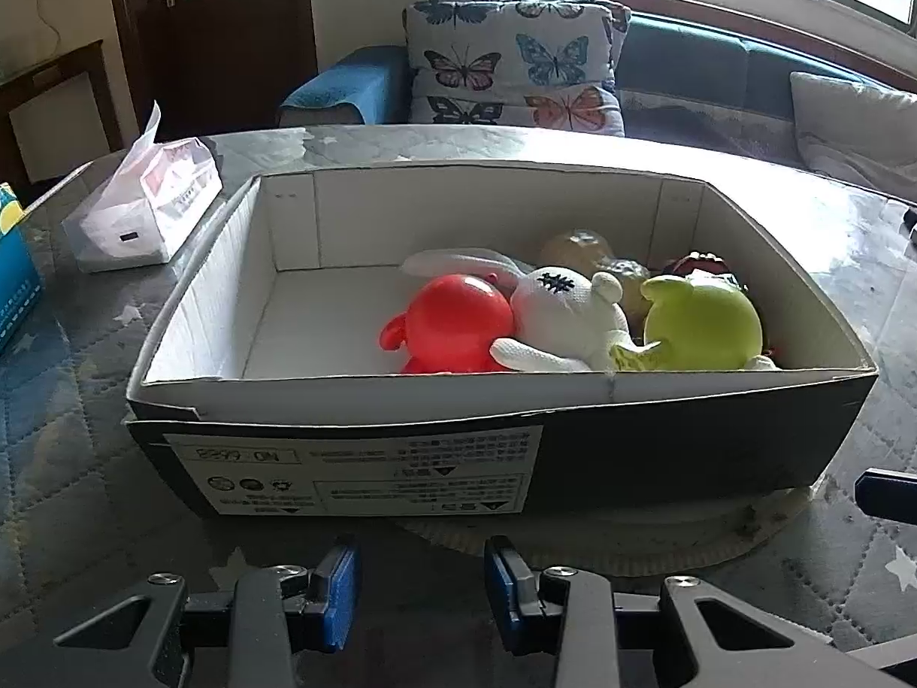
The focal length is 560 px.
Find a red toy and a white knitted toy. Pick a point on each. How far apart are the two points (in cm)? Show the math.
Red toy: at (458, 325), depth ≈ 23.2 cm
White knitted toy: at (564, 321), depth ≈ 23.3 cm
Offset in the image plane ≈ 4.5 cm
Depth offset = 23.3 − 23.2 = 0.1 cm
Straight-line distance = √(offset in the image plane² + depth offset²) = √(4.5² + 0.1²) = 4.5 cm
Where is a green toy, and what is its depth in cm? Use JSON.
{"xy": [703, 328], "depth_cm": 18.7}
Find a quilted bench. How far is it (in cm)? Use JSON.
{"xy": [45, 486], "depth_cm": 23.1}
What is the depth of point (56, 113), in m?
1.885
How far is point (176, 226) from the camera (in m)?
0.369
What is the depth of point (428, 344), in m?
0.235
